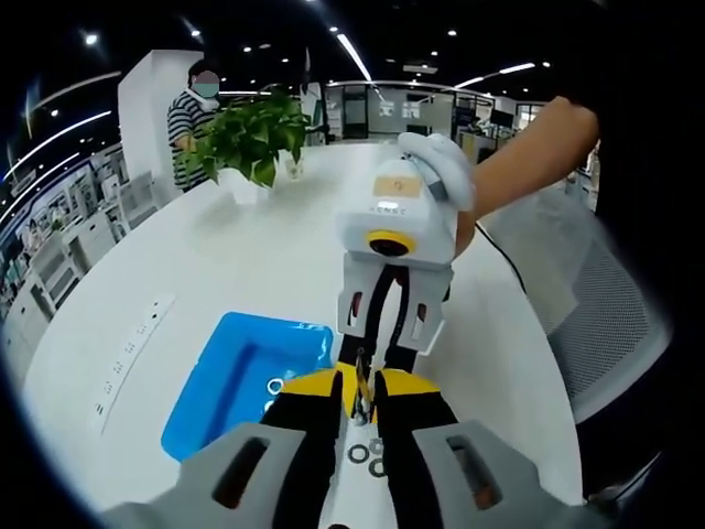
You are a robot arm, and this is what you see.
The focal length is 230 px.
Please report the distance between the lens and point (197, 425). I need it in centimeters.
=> 13.9 cm
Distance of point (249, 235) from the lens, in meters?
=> 0.467 m
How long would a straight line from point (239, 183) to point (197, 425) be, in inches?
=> 23.9 in
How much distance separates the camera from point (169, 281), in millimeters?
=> 342 mm
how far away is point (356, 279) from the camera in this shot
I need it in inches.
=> 7.1 in
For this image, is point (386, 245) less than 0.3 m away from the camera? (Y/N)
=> Y
